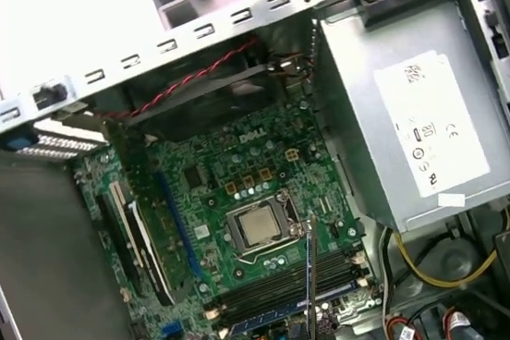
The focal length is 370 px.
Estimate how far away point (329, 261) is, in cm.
35.4
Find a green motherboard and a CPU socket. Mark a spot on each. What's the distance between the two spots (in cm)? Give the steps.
Green motherboard: at (222, 200), depth ~ 36.1 cm
CPU socket: at (263, 224), depth ~ 35.5 cm
Difference across the image ~ 4.8 cm
Depth difference = 36.1 - 35.5 = 0.6 cm
Total distance = sqrt(difference across the image**2 + depth difference**2) = sqrt(4.8**2 + 0.6**2) = 4.8 cm
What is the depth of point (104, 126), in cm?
29.2
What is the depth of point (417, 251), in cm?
36.7
